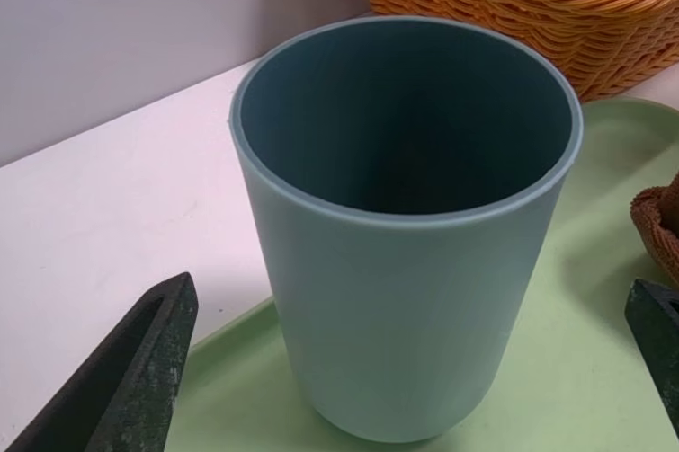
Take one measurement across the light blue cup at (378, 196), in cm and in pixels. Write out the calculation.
Actual size ≈ 10.7 cm
Edge pixels: (306, 395), (443, 21)
Apparent size = √((443 − 306)² + (395 − 21)²) = 398 px
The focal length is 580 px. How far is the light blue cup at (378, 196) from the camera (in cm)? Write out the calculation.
Distance from the camera = focal length × actual size ÷ apparent size = 580 × 10.7 ÷ 398 = 15.6 cm
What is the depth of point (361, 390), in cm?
15.3
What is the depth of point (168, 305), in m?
0.107
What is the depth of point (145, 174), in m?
0.278
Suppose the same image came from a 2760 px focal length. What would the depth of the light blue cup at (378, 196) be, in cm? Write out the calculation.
Distance from the camera = focal length × actual size ÷ apparent size = 2760 × 10.7 ÷ 398 = 74.2 cm
